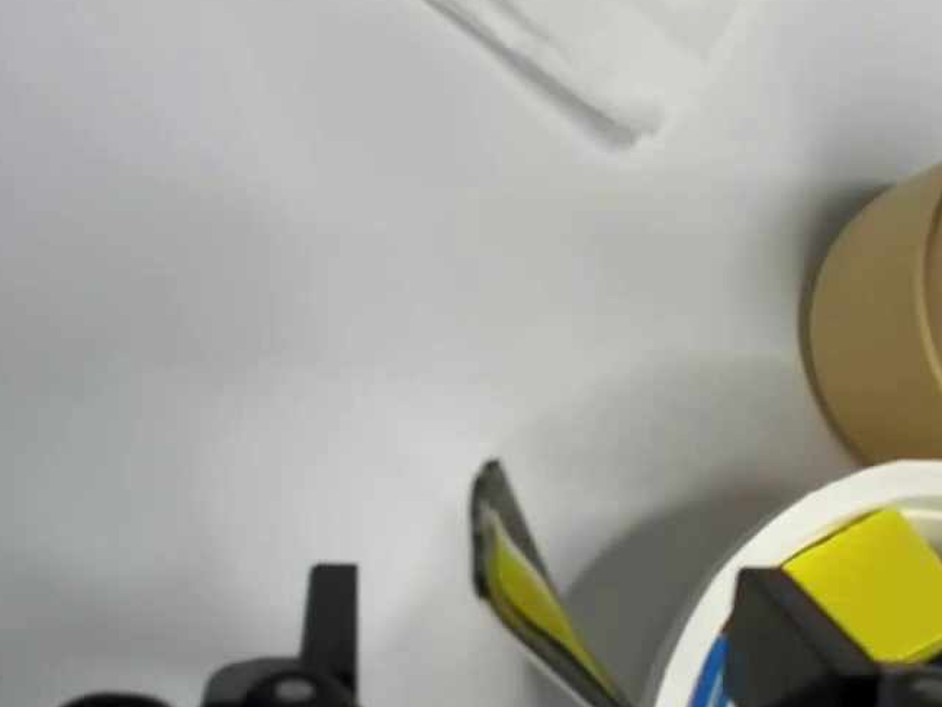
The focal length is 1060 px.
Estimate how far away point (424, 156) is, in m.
0.284
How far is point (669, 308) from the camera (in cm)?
29.6
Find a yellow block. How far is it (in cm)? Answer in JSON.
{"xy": [871, 571], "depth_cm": 23.8}
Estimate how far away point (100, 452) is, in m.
0.262
